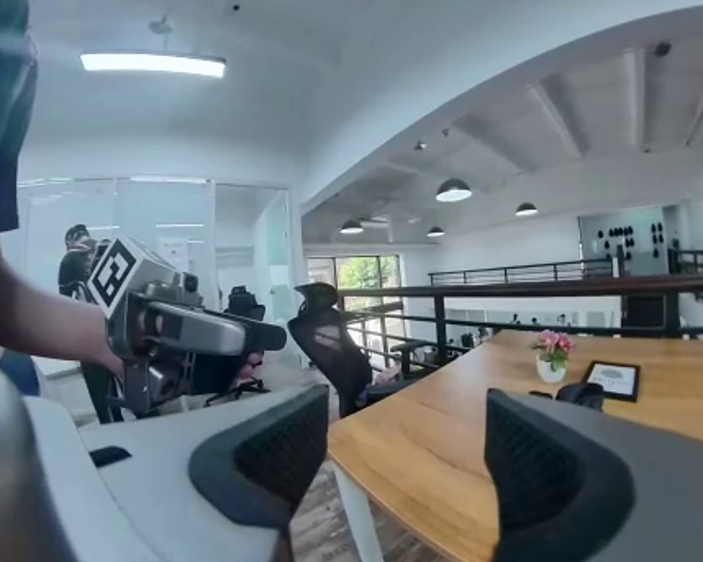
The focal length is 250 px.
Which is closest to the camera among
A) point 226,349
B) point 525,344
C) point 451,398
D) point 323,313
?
point 226,349

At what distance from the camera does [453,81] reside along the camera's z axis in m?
1.185

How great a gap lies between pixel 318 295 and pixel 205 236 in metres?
2.029

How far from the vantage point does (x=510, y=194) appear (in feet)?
17.229

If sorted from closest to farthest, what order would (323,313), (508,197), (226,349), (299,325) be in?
1. (226,349)
2. (299,325)
3. (323,313)
4. (508,197)

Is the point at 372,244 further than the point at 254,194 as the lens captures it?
Yes

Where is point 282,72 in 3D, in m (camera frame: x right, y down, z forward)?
(-0.899, -2.354, 2.354)

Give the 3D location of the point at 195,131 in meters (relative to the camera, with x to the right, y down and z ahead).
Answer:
(-1.890, -1.683, 2.490)

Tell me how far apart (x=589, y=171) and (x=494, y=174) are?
7.740 feet

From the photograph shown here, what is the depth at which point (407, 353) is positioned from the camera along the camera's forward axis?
4.916 ft

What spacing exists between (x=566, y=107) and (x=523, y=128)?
2.925 feet

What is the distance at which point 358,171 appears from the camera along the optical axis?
232.4 cm

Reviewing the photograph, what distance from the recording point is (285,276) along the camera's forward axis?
3.305 meters

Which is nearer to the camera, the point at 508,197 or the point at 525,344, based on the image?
the point at 525,344

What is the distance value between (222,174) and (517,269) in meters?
6.458

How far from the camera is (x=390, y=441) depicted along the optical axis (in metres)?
0.469

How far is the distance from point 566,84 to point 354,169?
11.344 ft

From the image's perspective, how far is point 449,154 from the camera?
174.55 inches

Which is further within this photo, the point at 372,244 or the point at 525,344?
the point at 372,244

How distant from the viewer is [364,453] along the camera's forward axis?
0.447 meters

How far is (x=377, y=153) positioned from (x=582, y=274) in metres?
6.159

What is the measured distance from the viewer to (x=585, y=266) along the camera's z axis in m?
4.457

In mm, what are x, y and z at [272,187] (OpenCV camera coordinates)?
(-1031, -1174, 3067)
